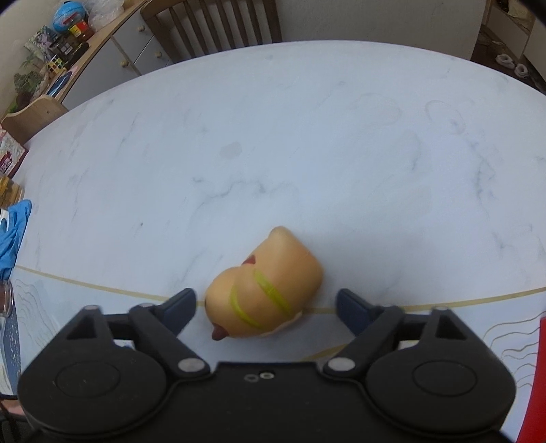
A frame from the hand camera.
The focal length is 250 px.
1. Measure the surface at (256, 34) to the surface at (205, 40), straight line. (Unit: centimeters) Reply in plain English.
roughly 19.7 centimeters
2. Work out how far the surface at (196, 83) is from the camera's viewpoint. (Unit: centimeters) Reply in plain English.
26.7 centimeters, roughly.
3. Tell me how far into the scene the surface at (205, 40) sits, measured from the camera. (Unit: centimeters) Reply in plain English.
73.5 centimeters, roughly.
4. How far does the surface at (154, 350) lie from the point of view of this shot? (Unit: centimeters) Reply in plain English.
It's roughly 6.0 centimeters from the lens.
5. Tell me how far into the scene the surface at (256, 34) sits, measured from the camera. (Unit: centimeters) Reply in plain English.
It's roughly 70.3 centimeters from the lens.
6. camera to the surface at (314, 277) distance pls
(Unit: centimeters) Reply in plain English.
Approximately 13.4 centimeters.
7. Is the surface at (106, 115) nearer the camera than the surface at (161, 62), or is it the reverse? Reply in plain English.
That's the surface at (106, 115).
